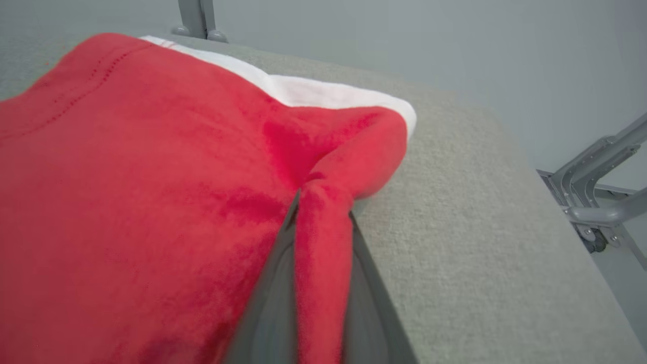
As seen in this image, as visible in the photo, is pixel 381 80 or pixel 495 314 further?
pixel 381 80

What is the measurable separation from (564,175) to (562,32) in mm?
421

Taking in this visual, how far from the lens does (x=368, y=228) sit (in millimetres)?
127

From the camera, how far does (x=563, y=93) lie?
0.525 meters

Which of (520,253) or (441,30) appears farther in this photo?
(441,30)

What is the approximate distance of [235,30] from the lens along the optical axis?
470 mm

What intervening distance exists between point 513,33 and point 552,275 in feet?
1.647

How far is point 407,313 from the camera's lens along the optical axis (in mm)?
106

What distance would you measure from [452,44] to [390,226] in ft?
1.620

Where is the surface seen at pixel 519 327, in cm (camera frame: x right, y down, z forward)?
(9.5, 7.1, 11.4)

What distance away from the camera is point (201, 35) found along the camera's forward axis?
1.577 ft

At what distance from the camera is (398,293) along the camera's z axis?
4.34 inches

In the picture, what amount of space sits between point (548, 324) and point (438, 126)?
148mm

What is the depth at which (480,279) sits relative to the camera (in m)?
0.124

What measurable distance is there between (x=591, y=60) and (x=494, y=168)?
54.2 centimetres

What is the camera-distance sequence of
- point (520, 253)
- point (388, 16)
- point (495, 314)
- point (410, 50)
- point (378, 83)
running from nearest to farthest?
point (495, 314) < point (520, 253) < point (378, 83) < point (388, 16) < point (410, 50)

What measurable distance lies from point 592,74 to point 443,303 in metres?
0.688

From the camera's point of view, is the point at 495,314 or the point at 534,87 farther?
the point at 534,87

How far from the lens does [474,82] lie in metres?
0.526

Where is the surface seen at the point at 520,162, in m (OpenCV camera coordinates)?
(0.169, -0.015, 0.206)

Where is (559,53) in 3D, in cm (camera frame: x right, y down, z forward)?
(46.8, -24.8, 46.3)

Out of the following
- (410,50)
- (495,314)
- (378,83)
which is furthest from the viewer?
(410,50)

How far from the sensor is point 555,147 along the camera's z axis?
64.5cm
